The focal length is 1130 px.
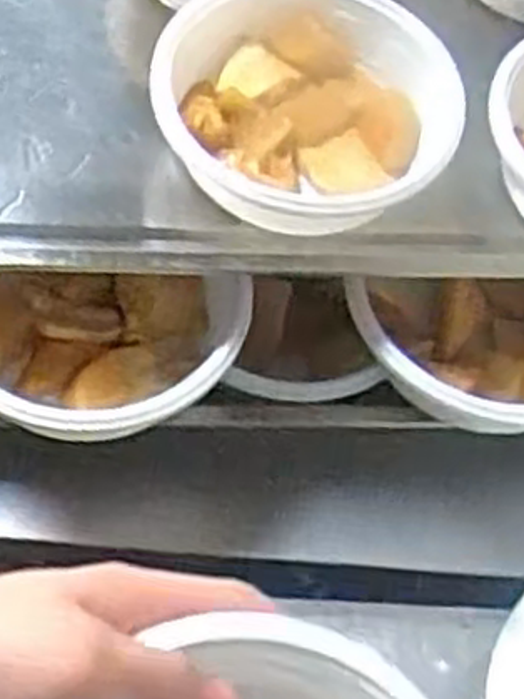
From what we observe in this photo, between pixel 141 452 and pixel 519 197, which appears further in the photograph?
pixel 141 452

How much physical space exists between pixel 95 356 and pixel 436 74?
257 millimetres

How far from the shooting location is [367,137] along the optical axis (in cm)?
62.0

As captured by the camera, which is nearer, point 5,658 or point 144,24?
point 5,658

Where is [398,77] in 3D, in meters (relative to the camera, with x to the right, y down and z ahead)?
(0.082, -0.163, 0.660)

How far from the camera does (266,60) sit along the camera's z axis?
665 millimetres

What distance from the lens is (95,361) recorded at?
0.62 m

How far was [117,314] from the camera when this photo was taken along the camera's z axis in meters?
0.64

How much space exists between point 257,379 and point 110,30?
0.817 feet

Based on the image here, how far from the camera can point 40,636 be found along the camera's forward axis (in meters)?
0.34

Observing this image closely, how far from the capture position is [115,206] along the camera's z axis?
0.62 meters

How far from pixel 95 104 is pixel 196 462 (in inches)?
9.23

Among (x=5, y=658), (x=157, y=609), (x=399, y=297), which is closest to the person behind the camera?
(x=5, y=658)

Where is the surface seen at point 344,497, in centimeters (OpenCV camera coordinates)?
(5.2, 9.2, 72.3)

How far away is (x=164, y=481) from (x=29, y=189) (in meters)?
0.21

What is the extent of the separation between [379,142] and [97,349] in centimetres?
19.3

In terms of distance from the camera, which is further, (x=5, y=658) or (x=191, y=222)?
(x=191, y=222)

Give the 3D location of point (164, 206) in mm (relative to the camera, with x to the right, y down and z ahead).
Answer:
(-55, -80, 623)

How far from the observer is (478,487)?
2.321 feet

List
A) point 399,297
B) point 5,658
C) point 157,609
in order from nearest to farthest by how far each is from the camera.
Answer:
point 5,658 → point 157,609 → point 399,297

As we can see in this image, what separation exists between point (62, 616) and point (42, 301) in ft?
1.00

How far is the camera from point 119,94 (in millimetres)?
676

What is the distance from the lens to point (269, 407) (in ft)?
2.14
